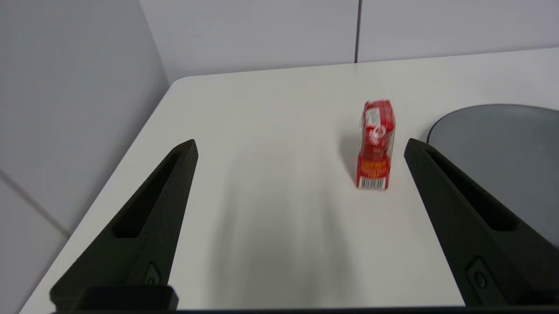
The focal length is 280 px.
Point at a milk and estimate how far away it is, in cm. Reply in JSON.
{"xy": [376, 146], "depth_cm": 27.0}
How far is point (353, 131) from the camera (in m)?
0.397
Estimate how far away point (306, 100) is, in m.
0.471
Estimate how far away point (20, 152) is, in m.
0.262
